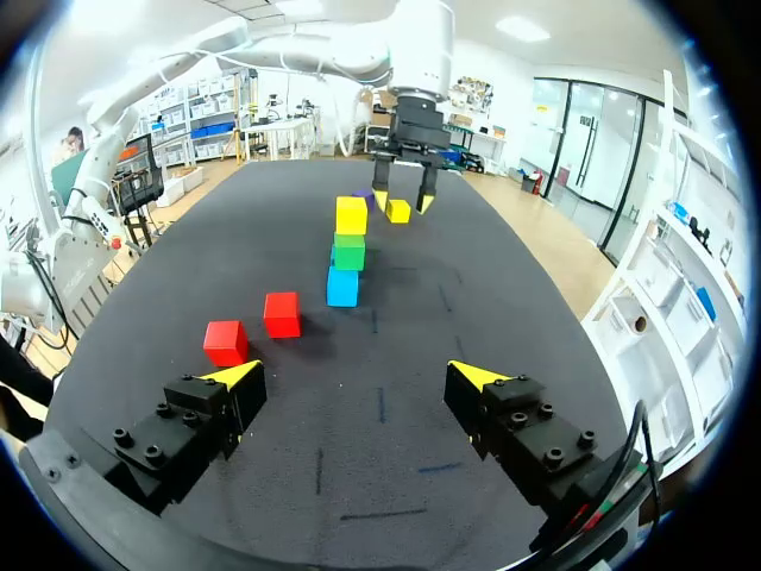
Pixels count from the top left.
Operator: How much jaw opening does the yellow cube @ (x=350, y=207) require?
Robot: 3.0 cm
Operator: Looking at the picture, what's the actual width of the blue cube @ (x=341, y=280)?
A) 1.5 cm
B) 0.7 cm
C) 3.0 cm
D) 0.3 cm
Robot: C)
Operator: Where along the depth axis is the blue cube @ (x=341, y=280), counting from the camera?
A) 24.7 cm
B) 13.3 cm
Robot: A)
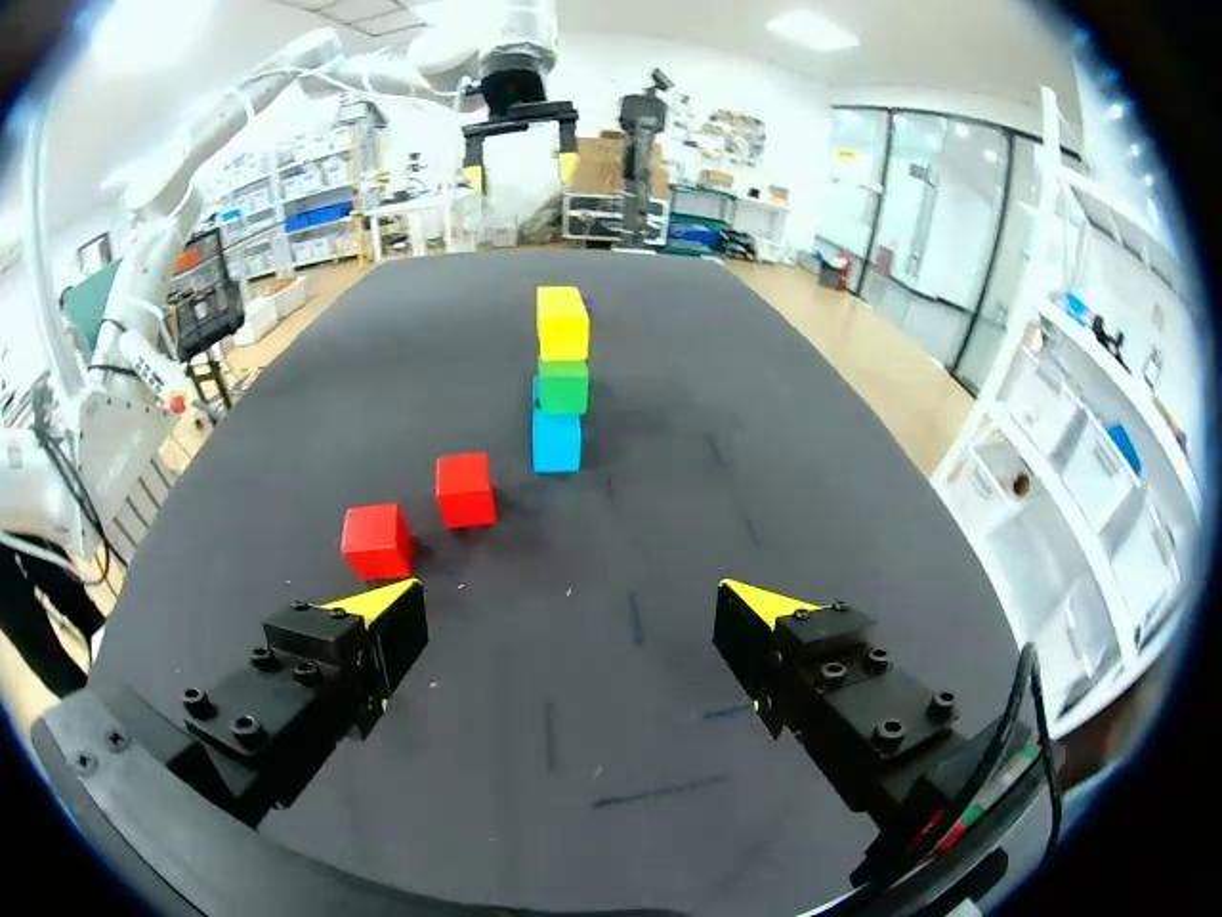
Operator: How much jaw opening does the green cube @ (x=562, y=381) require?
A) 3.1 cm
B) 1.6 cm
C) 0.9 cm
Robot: A)
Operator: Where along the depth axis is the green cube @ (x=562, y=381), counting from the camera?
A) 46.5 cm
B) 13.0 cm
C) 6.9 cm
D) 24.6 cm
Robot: D)
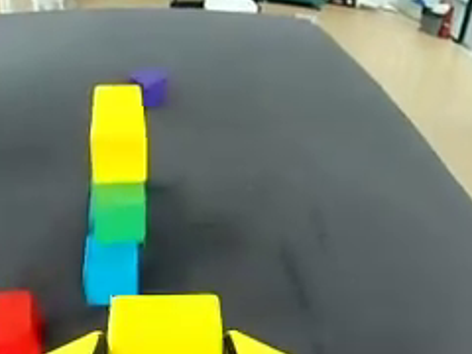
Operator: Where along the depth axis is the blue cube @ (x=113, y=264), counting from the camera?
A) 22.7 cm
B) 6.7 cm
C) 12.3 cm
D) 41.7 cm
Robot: A)
